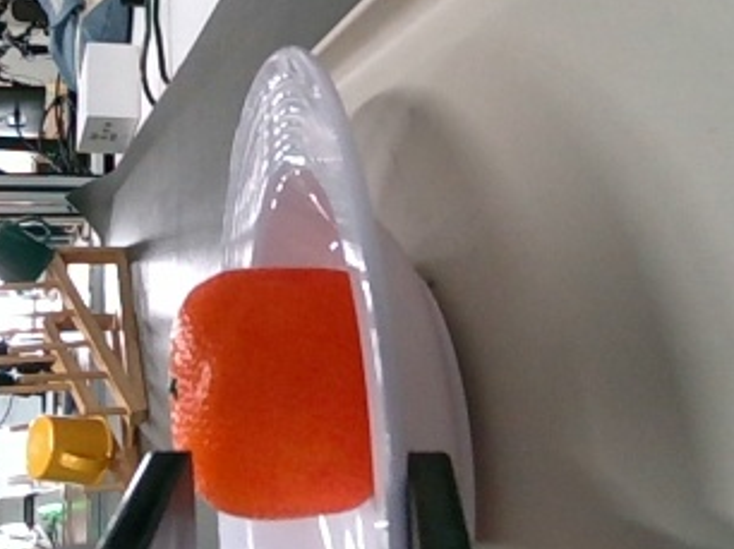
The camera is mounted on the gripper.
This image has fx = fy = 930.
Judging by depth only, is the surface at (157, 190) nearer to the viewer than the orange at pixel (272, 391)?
no
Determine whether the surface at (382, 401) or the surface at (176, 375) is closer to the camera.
the surface at (382, 401)
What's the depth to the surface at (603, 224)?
17.1 cm
